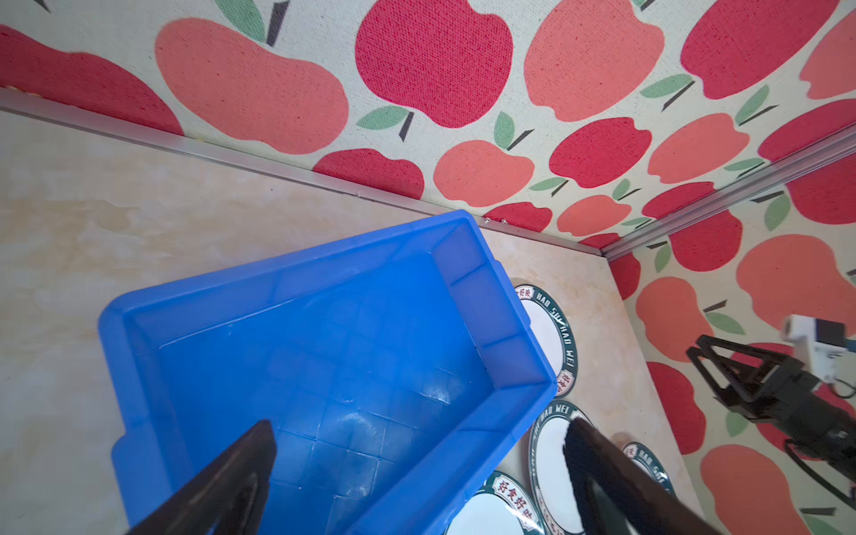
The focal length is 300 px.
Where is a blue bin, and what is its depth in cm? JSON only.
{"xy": [367, 339], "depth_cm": 35.7}
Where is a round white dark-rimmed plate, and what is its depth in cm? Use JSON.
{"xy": [551, 327], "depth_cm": 55.4}
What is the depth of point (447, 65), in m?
0.34
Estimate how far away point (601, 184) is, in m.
0.59
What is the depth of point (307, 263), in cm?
26.2
